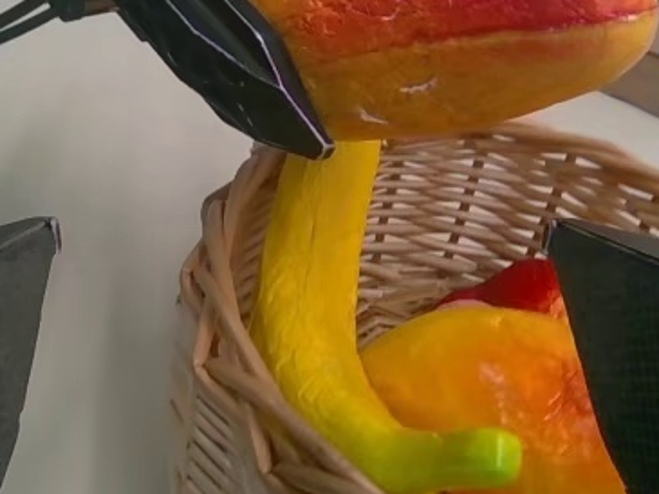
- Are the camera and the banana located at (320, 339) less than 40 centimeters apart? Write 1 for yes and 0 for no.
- 1
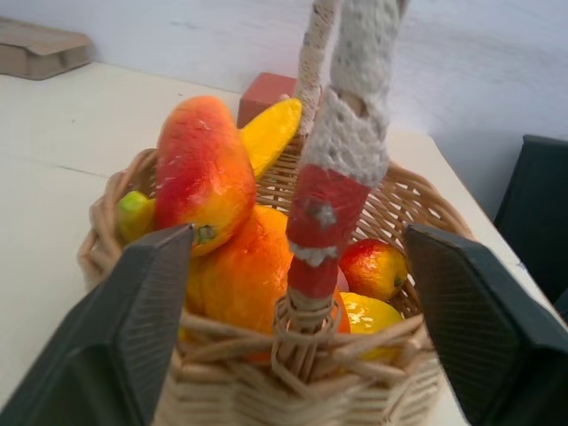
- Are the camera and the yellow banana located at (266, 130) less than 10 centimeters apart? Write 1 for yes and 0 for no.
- 0
